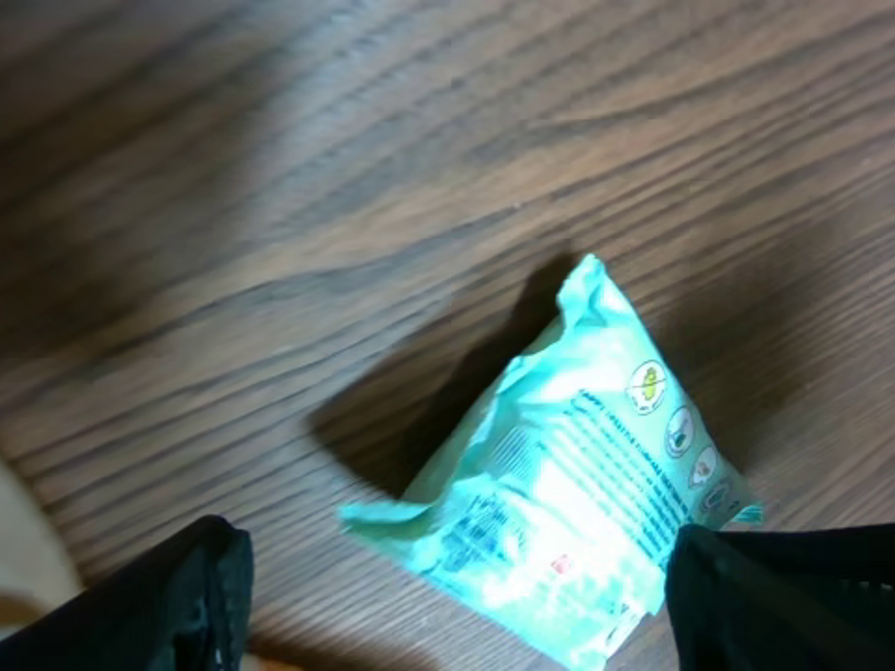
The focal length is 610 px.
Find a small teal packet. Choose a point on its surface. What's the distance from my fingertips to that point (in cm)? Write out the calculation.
Where the fingertips would meet: pixel (446, 551), depth ~ 9.5 cm
Small teal packet: pixel (577, 466), depth ~ 13.6 cm
Forward = object depth - fingertip depth = 13.6 - 9.5 = 4.1 cm
Right of the fingertips ~ 2.9 cm
Down from the fingertips ~ -0.5 cm
Distance = sqrt(forward**2 + right**2 + down**2) = sqrt(4.1**2 + 2.9**2 + (-0.5)**2) = 5.0 cm
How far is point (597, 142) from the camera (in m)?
0.133
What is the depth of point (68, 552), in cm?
12.6
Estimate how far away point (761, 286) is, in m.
0.171
